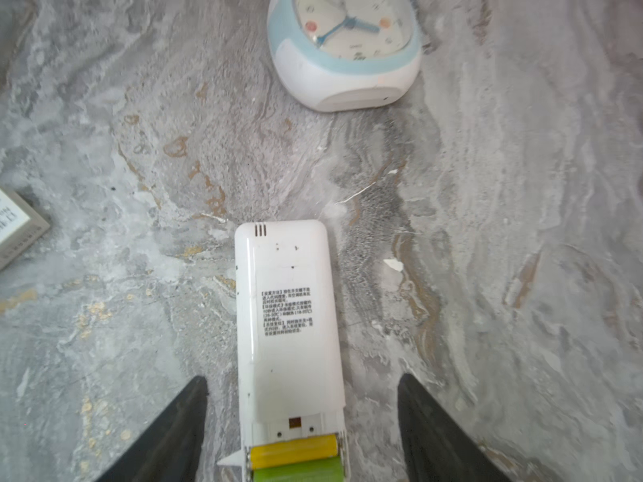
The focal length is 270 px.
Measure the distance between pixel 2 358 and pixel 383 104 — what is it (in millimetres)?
261

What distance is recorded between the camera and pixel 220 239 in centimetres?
15.8

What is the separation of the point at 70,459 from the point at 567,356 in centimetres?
28.8

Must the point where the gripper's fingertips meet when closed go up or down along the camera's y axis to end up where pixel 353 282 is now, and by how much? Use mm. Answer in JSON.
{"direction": "up", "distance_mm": 24}

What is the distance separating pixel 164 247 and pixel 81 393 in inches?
3.02

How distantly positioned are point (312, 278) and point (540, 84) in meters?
0.266

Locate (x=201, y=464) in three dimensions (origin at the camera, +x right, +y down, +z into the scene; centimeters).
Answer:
(-6.0, 10.4, 13.2)

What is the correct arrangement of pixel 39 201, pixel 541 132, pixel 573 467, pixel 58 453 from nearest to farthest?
pixel 58 453 → pixel 39 201 → pixel 573 467 → pixel 541 132

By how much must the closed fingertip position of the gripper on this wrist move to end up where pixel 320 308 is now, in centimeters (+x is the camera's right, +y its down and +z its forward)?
(0.7, -1.5, 5.0)

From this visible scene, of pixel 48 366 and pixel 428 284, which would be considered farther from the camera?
pixel 428 284

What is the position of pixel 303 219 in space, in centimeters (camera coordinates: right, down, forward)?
(-1.2, -1.2, 15.9)

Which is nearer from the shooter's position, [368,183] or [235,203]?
[235,203]

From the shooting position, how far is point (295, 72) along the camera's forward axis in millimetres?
166

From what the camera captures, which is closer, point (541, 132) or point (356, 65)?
point (356, 65)

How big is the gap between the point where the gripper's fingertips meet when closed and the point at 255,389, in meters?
0.046

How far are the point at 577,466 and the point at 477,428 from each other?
0.213 feet

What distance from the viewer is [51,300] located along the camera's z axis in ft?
0.432

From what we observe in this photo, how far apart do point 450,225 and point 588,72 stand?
0.218 m

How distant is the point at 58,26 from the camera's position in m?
0.166

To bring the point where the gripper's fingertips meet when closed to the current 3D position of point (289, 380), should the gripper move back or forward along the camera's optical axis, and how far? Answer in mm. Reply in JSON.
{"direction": "forward", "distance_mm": 39}

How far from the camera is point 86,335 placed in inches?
5.19

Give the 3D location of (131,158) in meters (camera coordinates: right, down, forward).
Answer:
(-0.117, -0.048, 0.157)

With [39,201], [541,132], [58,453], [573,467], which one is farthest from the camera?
[541,132]

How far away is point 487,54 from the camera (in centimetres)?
24.4

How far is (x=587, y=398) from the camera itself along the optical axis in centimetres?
18.7

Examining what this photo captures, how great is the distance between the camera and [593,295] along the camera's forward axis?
20.7 cm

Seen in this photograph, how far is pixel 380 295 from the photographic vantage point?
172 mm
